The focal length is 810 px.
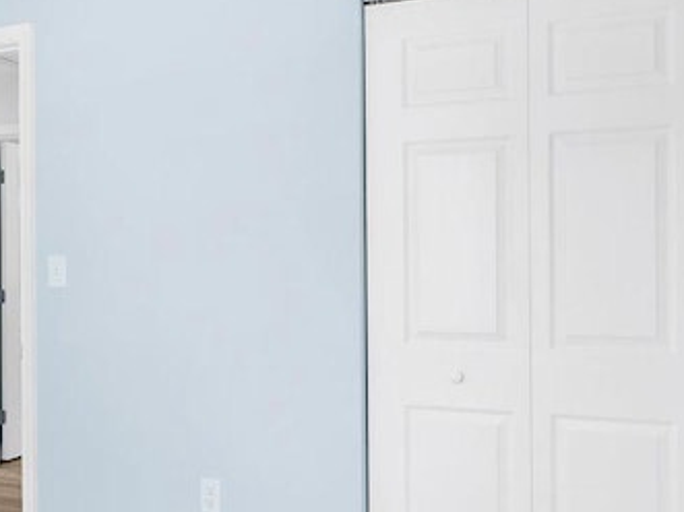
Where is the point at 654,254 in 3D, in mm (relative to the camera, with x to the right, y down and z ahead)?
(837, 0, 2295)

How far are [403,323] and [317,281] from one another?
0.30 meters

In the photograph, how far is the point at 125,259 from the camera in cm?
279

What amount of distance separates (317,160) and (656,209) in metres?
0.98

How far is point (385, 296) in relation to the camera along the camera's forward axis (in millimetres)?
2533

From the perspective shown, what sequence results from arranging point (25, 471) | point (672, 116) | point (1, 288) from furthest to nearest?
1. point (1, 288)
2. point (25, 471)
3. point (672, 116)

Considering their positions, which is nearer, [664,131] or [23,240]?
[664,131]

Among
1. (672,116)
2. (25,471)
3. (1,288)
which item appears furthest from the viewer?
(1,288)

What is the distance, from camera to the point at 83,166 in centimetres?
285

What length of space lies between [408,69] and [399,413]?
105 cm

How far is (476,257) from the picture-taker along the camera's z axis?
2456 millimetres

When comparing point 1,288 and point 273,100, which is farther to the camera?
point 1,288

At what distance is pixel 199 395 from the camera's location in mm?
2685

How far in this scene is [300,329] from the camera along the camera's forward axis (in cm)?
258

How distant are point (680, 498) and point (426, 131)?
1.24 m

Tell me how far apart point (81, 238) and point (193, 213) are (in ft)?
1.49

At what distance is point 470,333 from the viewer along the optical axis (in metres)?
2.46

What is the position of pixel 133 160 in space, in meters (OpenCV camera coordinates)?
(-0.73, -0.33, 2.79)

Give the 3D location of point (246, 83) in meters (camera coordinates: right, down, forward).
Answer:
(-0.31, -0.56, 2.65)

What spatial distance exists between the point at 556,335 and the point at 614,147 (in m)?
0.54

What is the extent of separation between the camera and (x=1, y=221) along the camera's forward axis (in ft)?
17.1

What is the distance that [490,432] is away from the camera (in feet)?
8.00
